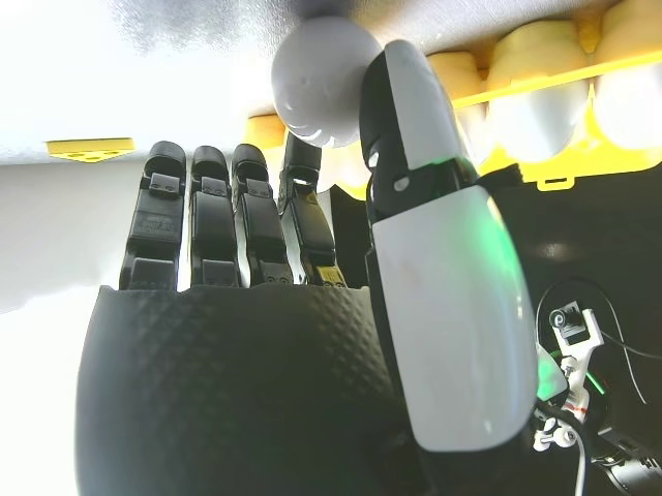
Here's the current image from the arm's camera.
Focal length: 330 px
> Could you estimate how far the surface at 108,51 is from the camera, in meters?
about 0.116 m
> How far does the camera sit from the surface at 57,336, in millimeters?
about 292 mm
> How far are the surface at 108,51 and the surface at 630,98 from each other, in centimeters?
about 20.8 cm
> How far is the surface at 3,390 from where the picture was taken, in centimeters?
about 26.2 cm
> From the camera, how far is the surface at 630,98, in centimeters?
about 13.0 cm
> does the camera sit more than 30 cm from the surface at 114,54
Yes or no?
no
